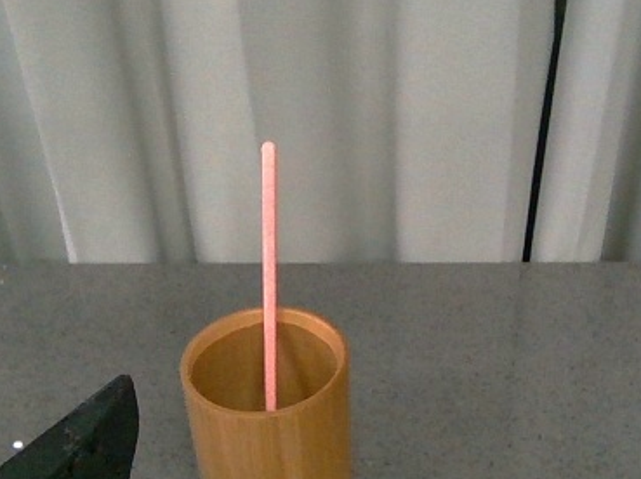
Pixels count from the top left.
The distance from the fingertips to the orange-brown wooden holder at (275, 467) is 24 centimeters.
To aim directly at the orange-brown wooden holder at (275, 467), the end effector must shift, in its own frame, down.
